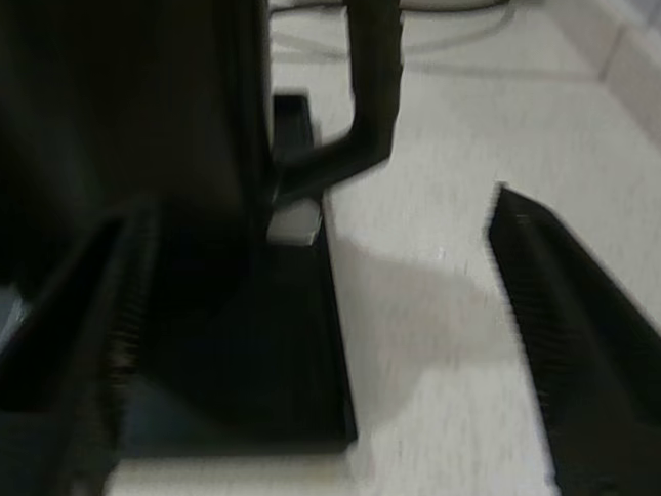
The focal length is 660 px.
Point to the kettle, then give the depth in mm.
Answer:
(96, 71), 210 mm

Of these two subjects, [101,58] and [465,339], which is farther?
[465,339]

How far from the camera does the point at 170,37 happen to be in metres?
0.210

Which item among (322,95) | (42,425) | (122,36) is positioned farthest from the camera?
(322,95)

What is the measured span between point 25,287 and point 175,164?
0.372ft

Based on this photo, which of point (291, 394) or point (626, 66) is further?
point (626, 66)

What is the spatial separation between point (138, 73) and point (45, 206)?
77 millimetres

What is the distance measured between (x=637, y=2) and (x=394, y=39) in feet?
1.063

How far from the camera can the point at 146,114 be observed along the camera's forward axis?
0.744ft

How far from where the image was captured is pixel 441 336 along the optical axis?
330 millimetres

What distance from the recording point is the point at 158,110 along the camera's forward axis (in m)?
0.227

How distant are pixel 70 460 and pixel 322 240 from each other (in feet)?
0.906

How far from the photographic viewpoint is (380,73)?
25.0 cm

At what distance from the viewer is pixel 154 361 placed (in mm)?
295

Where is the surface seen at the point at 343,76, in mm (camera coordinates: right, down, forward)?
(8, -120, 470)

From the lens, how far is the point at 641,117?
18.34 inches

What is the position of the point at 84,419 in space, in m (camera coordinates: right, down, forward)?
(-0.029, 0.020, 0.075)

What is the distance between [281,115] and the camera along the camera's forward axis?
0.421 m

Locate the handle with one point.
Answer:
(369, 40)
